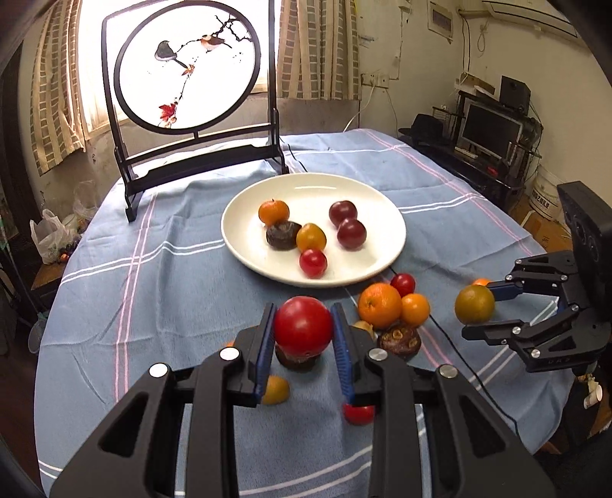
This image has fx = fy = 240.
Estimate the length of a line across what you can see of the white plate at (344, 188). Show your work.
Real size ≈ 24.3 cm
Edges: (220, 225), (406, 234)
Apparent size = √((406 − 220)² + (234 − 225)²) = 186 px
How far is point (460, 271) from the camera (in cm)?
26.4
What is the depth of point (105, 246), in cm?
30.3
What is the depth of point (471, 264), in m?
0.287
